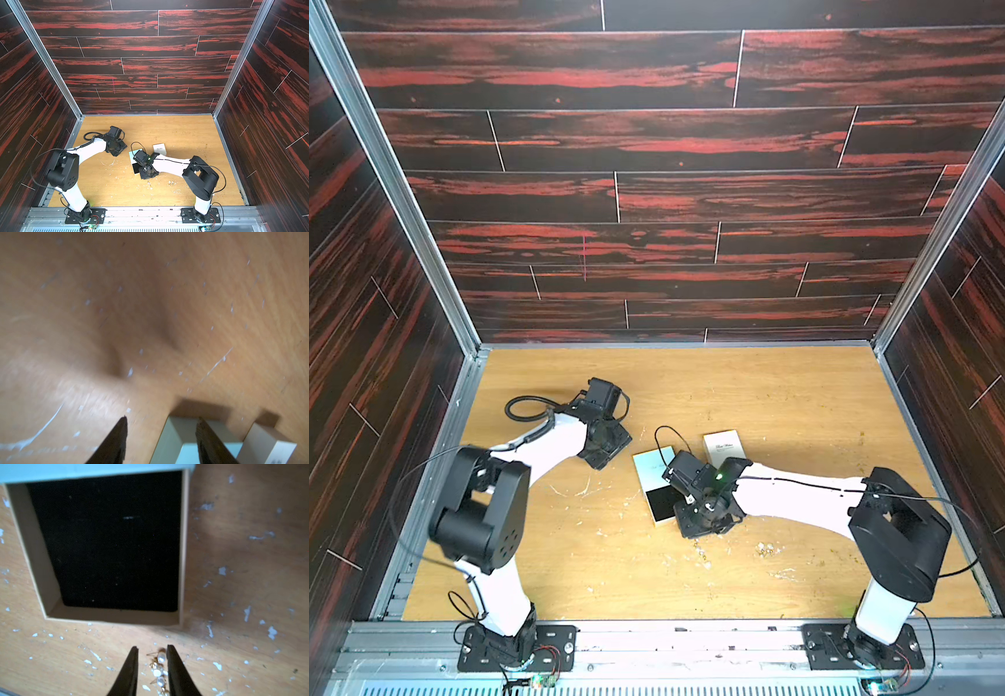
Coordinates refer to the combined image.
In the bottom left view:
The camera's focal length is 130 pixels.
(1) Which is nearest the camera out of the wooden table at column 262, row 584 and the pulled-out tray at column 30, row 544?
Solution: the pulled-out tray
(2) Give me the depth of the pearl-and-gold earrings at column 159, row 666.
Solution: 4.9 inches
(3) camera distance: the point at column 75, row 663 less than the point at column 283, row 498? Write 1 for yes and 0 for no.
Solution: 0
